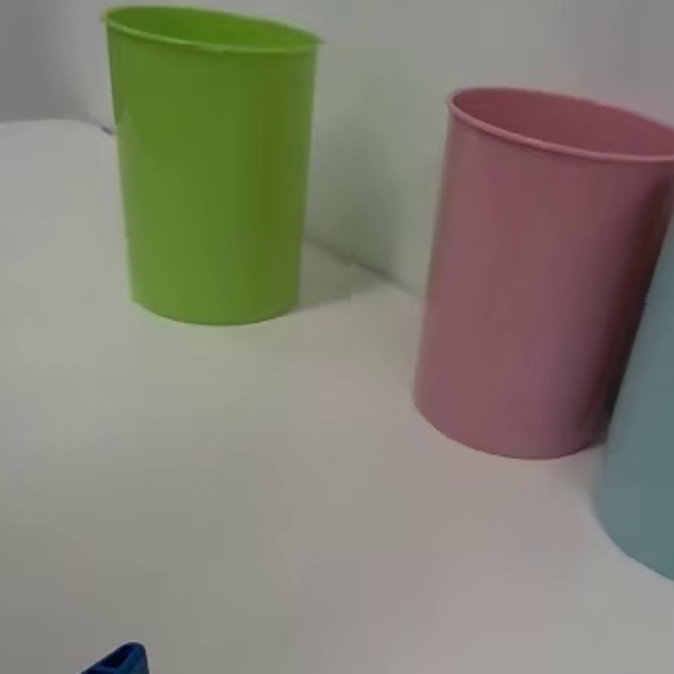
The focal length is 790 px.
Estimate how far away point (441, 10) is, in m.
0.65
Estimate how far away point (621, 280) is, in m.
0.51
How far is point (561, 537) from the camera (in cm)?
51.0
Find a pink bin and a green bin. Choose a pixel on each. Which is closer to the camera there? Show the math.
Pink bin: pixel (547, 242), depth: about 47.9 cm
Green bin: pixel (212, 136), depth: about 58.2 cm
Depths: 47.9 < 58.2
Closer to the camera: pink bin
